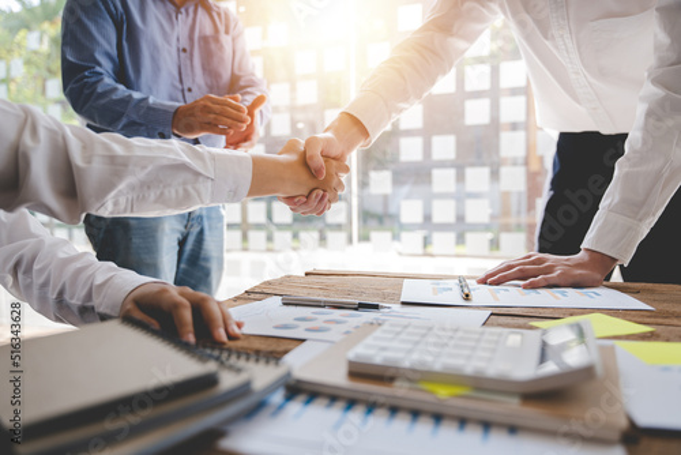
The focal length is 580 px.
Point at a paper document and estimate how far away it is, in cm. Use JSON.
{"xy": [339, 319], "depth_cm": 54.1}
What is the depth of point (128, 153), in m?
0.510
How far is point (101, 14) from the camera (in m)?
1.027
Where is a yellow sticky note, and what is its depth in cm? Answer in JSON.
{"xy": [601, 324], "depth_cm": 52.7}
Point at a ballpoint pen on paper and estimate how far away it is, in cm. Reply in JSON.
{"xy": [331, 303], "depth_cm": 60.6}
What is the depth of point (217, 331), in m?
0.473
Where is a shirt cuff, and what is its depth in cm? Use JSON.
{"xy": [614, 236], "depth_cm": 72.7}
